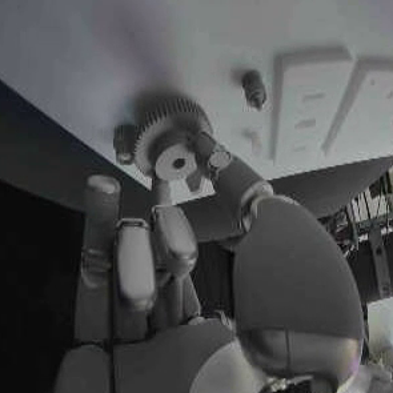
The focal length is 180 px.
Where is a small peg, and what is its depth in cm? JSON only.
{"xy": [252, 85], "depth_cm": 9.8}
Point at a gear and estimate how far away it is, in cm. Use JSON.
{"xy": [171, 137], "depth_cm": 12.1}
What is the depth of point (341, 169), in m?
0.24
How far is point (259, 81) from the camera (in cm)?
9.8
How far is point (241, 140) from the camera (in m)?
0.16
